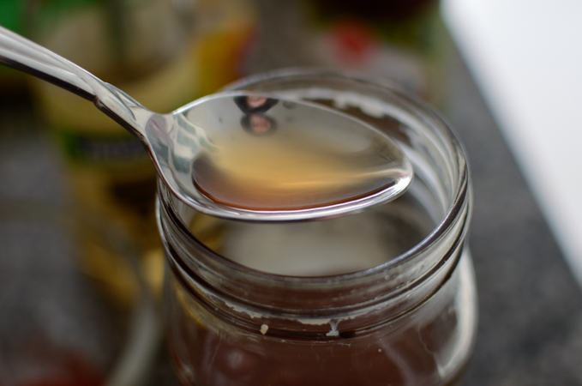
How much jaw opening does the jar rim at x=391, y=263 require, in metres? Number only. 0.062
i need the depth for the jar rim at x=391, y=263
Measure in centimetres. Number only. 19.0
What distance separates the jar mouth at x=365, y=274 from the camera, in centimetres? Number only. 18.8
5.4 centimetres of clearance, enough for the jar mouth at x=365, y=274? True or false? false
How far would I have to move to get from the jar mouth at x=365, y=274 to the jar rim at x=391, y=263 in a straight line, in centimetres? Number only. 0.7
